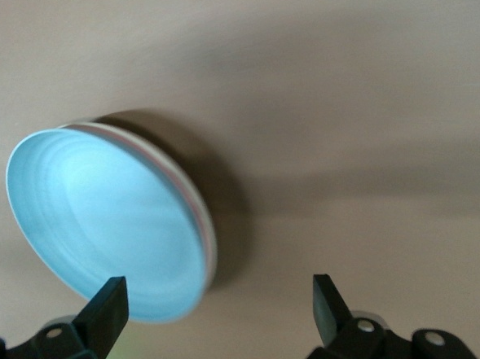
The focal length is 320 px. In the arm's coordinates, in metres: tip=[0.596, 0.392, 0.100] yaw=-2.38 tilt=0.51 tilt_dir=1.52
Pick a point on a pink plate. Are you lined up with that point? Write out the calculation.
Pink plate: pixel (193, 199)
Going straight down, the gripper lands at: (274, 189)
Error right in the picture ≈ -0.051 m
Error up in the picture ≈ 0.000 m
Picture right, in the arm's axes = (cos(yaw), sin(yaw)) = (cos(-2.38), sin(-2.38)) = (-0.724, -0.690)
Picture up, in the arm's axes = (-sin(yaw), cos(yaw)) = (0.690, -0.724)
Move = error right · picture right + error up · picture up = -0.051 · (-0.724, -0.690) + 0.000 · (0.690, -0.724) = (0.037, 0.035) m
Goal = tip + move = (0.596, 0.392) + (0.037, 0.035) = (0.633, 0.427) m
Length of the move = √(0.037² + 0.035²) = 0.051 m
Lined up (within 0.02 m)? 0.051 ≥ 0.02, so no
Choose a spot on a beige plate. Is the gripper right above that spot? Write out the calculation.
Beige plate: pixel (210, 245)
Going straight down, the gripper lands at: (274, 189)
Error right in the picture ≈ -0.039 m
Error up in the picture ≈ -0.038 m
Picture right, in the arm's axes = (cos(yaw), sin(yaw)) = (cos(-2.38), sin(-2.38)) = (-0.724, -0.690)
Picture up, in the arm's axes = (-sin(yaw), cos(yaw)) = (0.690, -0.724)
Move = error right · picture right + error up · picture up = -0.039 · (-0.724, -0.690) + (-0.038) · (0.690, -0.724) = (0.002, 0.054) m
Goal = tip + move = (0.596, 0.392) + (0.002, 0.054) = (0.598, 0.446) m
Length of the move = √(0.002² + 0.054²) = 0.054 m
Lined up (within 0.02 m)? 0.054 ≥ 0.02, so no
